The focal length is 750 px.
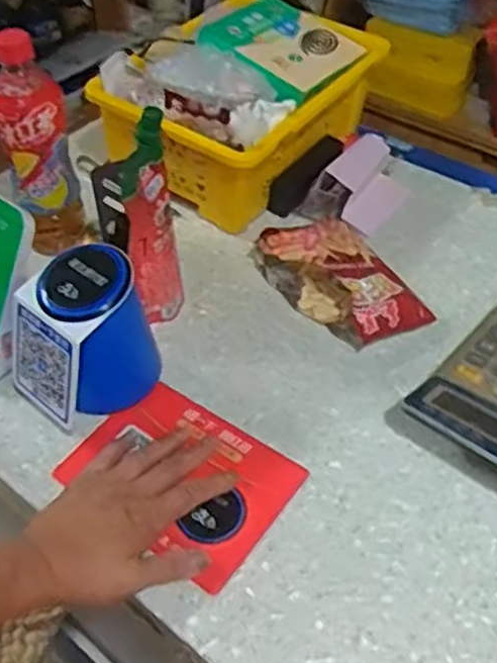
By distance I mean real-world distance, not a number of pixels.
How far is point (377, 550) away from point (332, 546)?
0.101ft

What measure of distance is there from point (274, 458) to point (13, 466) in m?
0.206

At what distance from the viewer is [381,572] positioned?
0.525 m

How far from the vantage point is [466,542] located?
21.32 inches

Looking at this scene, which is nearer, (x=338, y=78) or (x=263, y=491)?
(x=263, y=491)

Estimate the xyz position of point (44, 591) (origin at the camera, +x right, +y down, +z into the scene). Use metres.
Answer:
(-0.126, 0.160, 0.462)

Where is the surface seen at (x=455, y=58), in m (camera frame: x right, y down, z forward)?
(0.413, -0.548, 1.502)

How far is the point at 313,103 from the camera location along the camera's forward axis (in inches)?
29.09

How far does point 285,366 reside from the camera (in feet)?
2.165

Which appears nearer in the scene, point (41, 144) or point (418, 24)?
point (41, 144)

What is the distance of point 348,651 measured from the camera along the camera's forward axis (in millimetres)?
487

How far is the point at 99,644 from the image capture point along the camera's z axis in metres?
0.790

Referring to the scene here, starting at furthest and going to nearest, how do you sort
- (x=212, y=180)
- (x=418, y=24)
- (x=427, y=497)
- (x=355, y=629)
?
1. (x=418, y=24)
2. (x=212, y=180)
3. (x=427, y=497)
4. (x=355, y=629)

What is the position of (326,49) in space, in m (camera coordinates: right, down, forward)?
(0.086, -0.313, 0.822)

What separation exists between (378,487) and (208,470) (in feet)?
0.418

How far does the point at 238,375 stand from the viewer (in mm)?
650

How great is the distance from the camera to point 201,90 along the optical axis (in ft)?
2.355

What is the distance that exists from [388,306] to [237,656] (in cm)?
31.5

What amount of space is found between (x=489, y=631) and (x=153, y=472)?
0.248 m

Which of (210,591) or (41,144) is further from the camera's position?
(41,144)

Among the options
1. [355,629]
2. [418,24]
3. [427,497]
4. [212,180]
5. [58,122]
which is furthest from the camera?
[418,24]

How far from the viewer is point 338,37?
836 mm

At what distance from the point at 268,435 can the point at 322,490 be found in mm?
64
